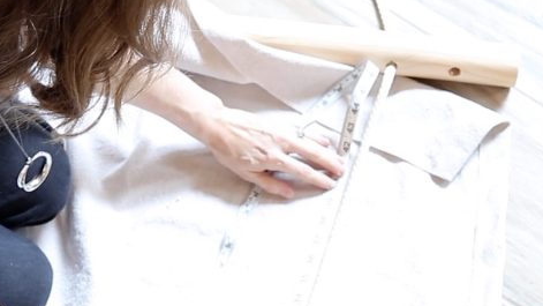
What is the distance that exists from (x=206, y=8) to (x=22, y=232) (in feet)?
1.17

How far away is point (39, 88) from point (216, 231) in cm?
53

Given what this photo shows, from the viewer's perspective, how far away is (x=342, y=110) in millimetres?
1275

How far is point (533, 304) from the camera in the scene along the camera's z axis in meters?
1.24

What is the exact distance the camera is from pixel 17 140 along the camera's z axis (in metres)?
1.00

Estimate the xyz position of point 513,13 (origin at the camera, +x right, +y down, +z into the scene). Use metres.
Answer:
(0.32, -0.18, 1.38)

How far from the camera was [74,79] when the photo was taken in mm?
669

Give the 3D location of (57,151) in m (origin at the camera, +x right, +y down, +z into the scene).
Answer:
(-0.24, 0.00, 1.15)

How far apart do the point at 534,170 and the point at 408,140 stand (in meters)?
0.17

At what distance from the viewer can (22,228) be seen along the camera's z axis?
1.18m

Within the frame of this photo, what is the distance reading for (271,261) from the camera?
119cm

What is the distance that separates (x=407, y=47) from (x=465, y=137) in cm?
13

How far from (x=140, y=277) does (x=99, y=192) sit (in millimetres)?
116

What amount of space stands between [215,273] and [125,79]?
0.50 metres

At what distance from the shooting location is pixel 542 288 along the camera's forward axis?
49.0 inches

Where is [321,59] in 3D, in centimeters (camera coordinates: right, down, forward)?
(6, -12, 128)

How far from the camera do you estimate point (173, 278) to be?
3.86 feet

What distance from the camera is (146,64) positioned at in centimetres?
72

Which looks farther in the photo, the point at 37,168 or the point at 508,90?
the point at 508,90
